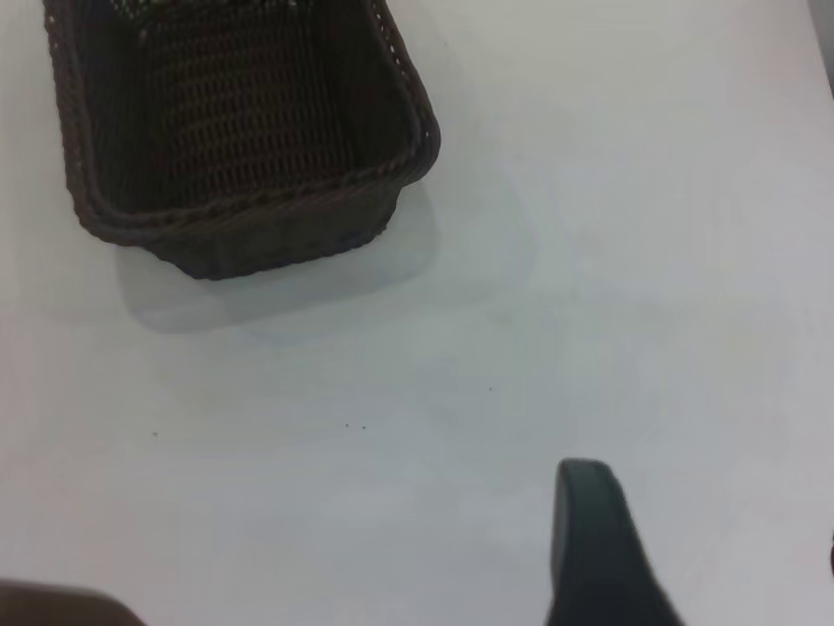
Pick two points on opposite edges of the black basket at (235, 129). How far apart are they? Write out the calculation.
Actual size ~ 19.8 cm
Opposite edges: (61, 140), (439, 140)
Size in the image = 439 - 61 = 378 px
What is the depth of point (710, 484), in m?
0.446
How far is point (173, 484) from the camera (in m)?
0.435
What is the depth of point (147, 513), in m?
0.427
